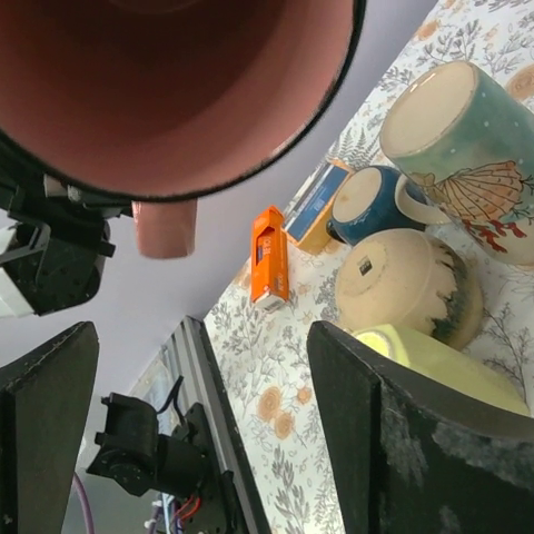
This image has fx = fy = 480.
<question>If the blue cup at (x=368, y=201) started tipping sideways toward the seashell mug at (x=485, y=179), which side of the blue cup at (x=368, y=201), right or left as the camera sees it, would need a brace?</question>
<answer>right</answer>
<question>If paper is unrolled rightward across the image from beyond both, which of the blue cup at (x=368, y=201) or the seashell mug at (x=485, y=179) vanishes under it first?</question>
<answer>the blue cup</answer>
